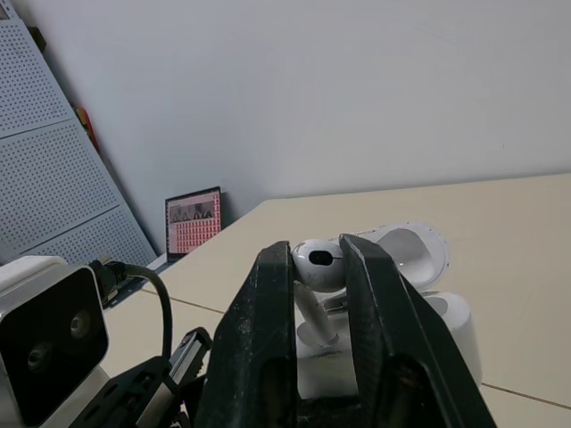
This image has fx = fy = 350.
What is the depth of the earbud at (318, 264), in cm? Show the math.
True span ≈ 1.4 cm
Opposite edges: (318, 239), (318, 291)
Span in the image = 291 - 239 = 52 px
Depth = focal length × true span / span in the image = 350 × 1.4 / 52 = 9.4 cm
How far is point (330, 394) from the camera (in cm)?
10.3
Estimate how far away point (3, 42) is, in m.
1.106
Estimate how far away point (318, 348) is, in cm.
10.4
